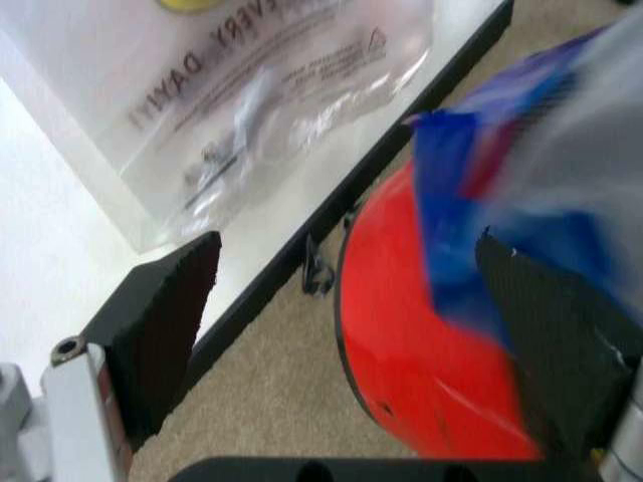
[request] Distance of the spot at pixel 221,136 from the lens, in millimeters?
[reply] 318 mm
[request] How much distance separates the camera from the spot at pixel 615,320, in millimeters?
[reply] 78 mm
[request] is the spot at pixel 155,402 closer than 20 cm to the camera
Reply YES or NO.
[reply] YES
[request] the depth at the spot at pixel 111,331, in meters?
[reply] 0.074 m
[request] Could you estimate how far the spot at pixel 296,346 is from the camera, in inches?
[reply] 19.5 in
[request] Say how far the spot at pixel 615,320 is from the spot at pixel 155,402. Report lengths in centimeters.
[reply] 11.4 cm
